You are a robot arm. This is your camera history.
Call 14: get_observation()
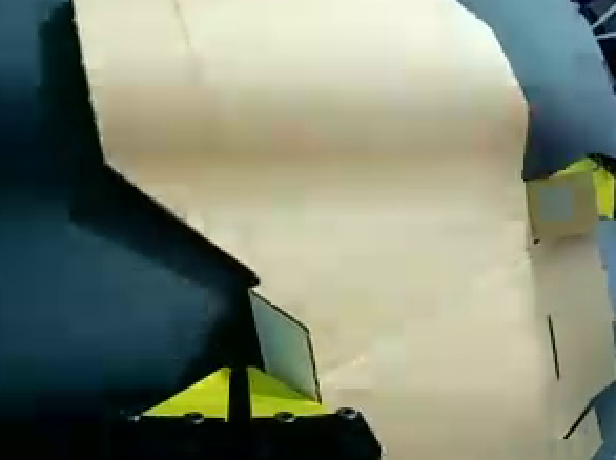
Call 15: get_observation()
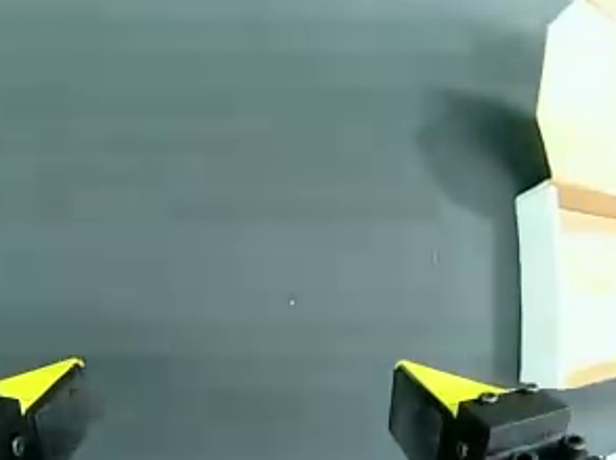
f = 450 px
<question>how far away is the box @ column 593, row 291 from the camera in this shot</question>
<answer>33.1 centimetres.</answer>
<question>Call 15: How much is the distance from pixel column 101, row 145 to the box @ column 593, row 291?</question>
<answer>40.0 centimetres.</answer>
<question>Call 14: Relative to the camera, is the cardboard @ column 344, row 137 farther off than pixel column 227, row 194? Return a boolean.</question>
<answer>True</answer>
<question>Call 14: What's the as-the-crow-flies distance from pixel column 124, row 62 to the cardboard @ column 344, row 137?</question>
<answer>8.3 centimetres.</answer>
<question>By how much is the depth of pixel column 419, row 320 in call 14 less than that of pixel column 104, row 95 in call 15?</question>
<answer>7.1 centimetres.</answer>
